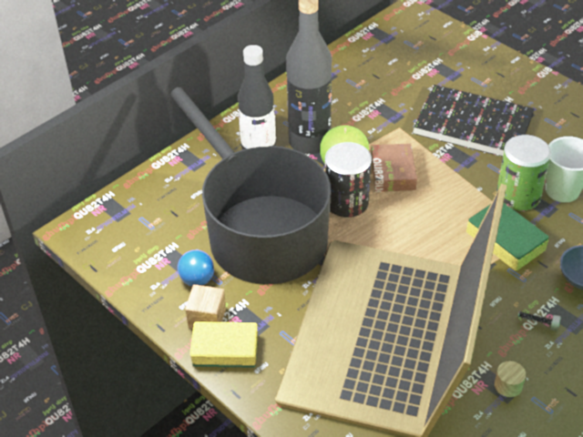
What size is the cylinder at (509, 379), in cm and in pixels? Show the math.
True size ≈ 4.9 cm
Edge pixels: (505, 395), (514, 361)
Apparent size = √((514 - 505)² + (395 - 361)²) = 35 px
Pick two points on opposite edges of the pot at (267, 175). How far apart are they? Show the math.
True size ≈ 19.0 cm
Edge pixels: (202, 192), (318, 163)
Apparent size = √((318 - 202)² + (192 - 163)²) = 120 px
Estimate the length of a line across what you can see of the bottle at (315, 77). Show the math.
True size ≈ 7.3 cm
Edge pixels: (287, 77), (331, 77)
Apparent size = 331 - 287 = 44 px
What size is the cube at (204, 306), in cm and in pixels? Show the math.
True size ≈ 5.9 cm
Edge pixels: (187, 306), (225, 306)
Apparent size = 225 - 187 = 38 px
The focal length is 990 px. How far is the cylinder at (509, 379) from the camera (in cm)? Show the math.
Depth = focal length × true size / apparent size = 990 × 4.9 / 35 = 138.6 cm
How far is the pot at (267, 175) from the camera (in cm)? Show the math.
Depth = focal length × true size / apparent size = 990 × 19.0 / 120 = 156.8 cm
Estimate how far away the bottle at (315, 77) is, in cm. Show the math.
Depth = focal length × true size / apparent size = 990 × 7.3 / 44 = 164.2 cm
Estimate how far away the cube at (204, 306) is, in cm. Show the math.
Depth = focal length × true size / apparent size = 990 × 5.9 / 38 = 153.7 cm
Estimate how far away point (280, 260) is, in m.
1.513
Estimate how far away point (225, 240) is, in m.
1.508
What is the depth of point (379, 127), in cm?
180.2
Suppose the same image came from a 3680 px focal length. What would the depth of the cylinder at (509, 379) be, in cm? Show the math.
Depth = focal length × true size / apparent size = 3680 × 4.9 / 35 = 515.2 cm
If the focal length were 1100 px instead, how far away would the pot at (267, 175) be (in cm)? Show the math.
Depth = focal length × true size / apparent size = 1100 × 19.0 / 120 = 174.2 cm
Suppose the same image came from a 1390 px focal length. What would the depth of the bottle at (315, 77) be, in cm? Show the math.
Depth = focal length × true size / apparent size = 1390 × 7.3 / 44 = 230.6 cm
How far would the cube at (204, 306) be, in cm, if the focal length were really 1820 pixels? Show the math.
Depth = focal length × true size / apparent size = 1820 × 5.9 / 38 = 282.6 cm
